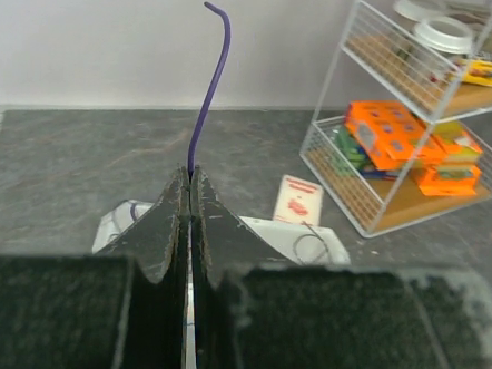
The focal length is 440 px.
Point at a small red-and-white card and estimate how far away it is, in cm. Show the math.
Position in the image: (299, 197)
Opposite edges: (279, 197), (320, 205)
Apparent size = sqrt((320 - 279)^2 + (205 - 197)^2) = 42 px
Real size: about 6.8 cm
Distance from the camera = focal length * real size / apparent size = 440 * 6.8 / 42 = 71.2 cm
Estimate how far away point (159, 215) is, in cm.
10.1
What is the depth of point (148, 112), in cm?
86.8
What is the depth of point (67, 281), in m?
0.033
